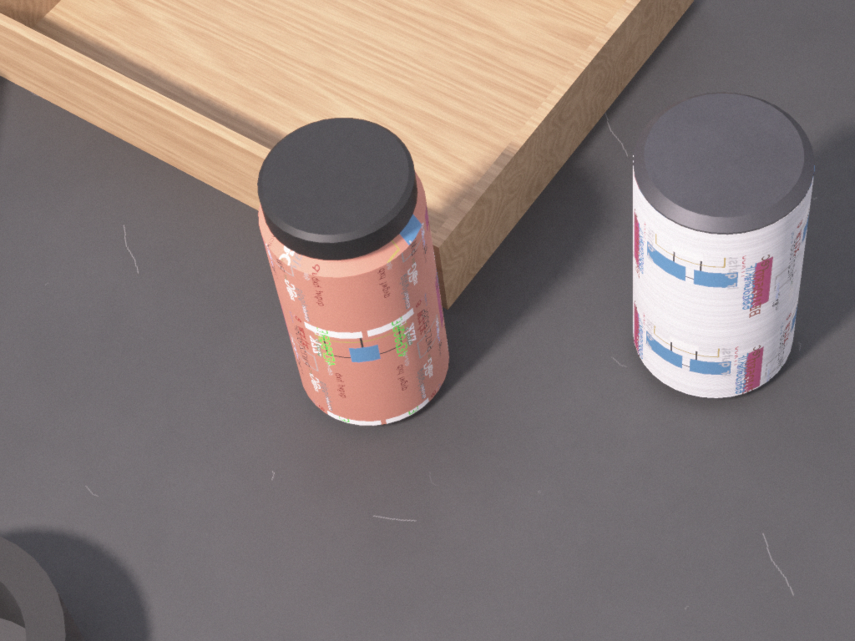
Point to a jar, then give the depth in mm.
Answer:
[354,269], 692 mm

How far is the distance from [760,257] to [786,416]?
0.101m

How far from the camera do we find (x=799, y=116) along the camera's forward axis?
0.857 meters

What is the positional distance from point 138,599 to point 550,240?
236 millimetres

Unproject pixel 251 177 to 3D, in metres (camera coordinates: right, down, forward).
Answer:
(-0.077, -0.063, 0.834)

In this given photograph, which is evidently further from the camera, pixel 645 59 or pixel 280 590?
pixel 645 59

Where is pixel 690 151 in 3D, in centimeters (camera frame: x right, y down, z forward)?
(9.7, -6.2, 69.7)

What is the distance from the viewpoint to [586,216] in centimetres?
83.7

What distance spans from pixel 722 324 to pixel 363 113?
228mm

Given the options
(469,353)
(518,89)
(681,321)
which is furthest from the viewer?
(518,89)

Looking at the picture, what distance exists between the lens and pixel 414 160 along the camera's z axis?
0.859m

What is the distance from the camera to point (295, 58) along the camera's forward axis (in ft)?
2.953

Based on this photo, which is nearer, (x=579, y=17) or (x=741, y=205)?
(x=741, y=205)

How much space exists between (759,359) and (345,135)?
19.0 centimetres

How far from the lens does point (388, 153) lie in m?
0.697

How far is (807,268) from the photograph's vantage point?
0.811 metres

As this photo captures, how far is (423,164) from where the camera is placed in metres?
0.858

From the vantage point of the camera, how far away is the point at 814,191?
2.733ft
